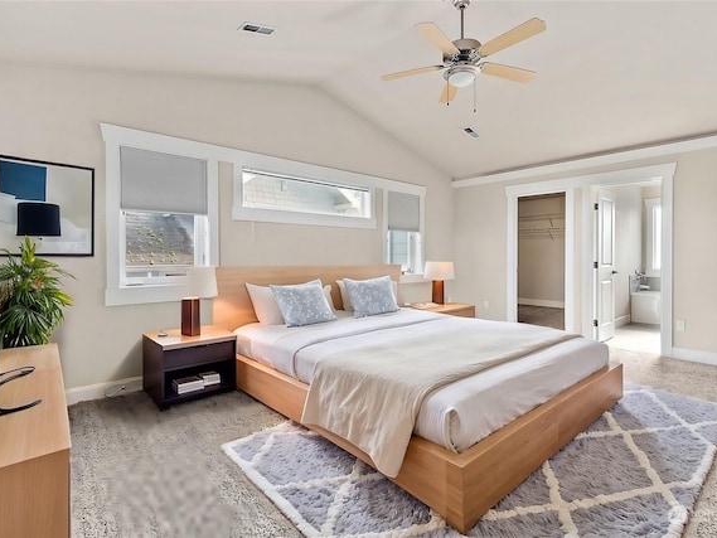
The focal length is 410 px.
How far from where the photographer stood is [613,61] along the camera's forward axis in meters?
3.43

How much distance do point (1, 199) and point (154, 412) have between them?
1807 millimetres

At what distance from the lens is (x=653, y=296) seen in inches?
256

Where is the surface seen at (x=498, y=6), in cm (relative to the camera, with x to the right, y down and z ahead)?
(105, -196, 304)

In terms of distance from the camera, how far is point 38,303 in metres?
2.61

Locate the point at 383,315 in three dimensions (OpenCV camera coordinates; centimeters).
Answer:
(25, 46, 401)

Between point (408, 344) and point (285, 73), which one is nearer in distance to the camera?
point (408, 344)

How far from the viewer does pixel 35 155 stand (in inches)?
115

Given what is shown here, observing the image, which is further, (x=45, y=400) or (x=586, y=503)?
(x=586, y=503)

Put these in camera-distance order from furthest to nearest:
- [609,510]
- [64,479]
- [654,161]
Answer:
[654,161] → [609,510] → [64,479]

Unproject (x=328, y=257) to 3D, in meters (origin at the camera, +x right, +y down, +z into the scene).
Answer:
(-0.35, -0.13, 4.72)

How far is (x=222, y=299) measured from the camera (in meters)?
3.77

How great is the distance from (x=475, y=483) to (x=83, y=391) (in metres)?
2.99

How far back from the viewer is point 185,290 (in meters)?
3.27

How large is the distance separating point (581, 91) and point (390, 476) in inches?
152

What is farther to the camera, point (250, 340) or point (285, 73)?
point (285, 73)

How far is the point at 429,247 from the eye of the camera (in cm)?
600

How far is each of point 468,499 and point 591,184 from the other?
4.59 m

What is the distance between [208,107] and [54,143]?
127cm

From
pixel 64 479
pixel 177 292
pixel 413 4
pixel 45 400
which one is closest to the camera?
pixel 64 479

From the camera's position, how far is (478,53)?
248cm

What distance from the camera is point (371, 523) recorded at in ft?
5.85

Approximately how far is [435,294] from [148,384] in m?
3.51
